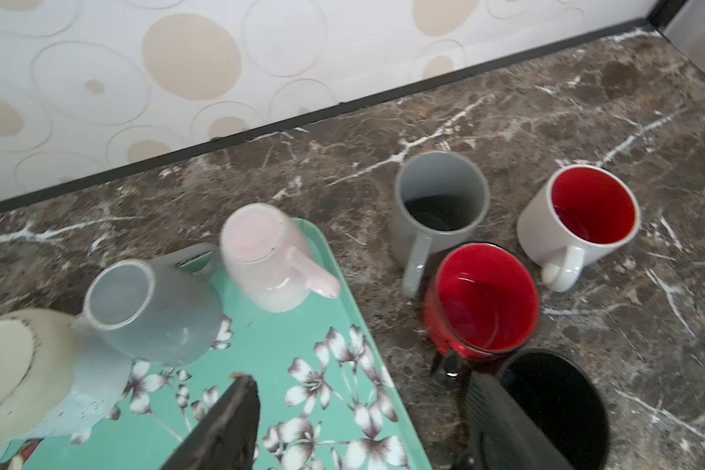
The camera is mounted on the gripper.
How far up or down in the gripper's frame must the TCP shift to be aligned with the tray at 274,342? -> It's 0.174 metres down in the gripper's frame.
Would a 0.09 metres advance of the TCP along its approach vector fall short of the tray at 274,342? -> yes
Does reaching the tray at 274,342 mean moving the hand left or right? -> It's left for the tray at 274,342.
